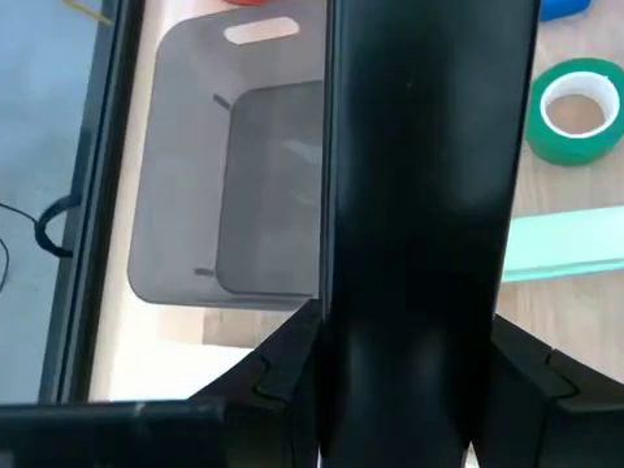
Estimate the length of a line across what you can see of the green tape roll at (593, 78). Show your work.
True size ≈ 6.3 cm
Edges: (576, 164), (588, 59)
Apparent size = √((588 - 576)² + (164 - 59)²) = 106 px
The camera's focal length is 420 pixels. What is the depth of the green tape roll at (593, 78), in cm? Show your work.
Distance from the camera = focal length × true size / apparent size = 420 × 6.3 / 106 = 25.0 cm
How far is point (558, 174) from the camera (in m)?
0.271
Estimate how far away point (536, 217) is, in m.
0.225
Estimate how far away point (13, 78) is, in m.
1.883
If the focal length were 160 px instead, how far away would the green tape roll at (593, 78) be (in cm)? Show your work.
Distance from the camera = focal length × true size / apparent size = 160 × 6.3 / 106 = 9.5 cm
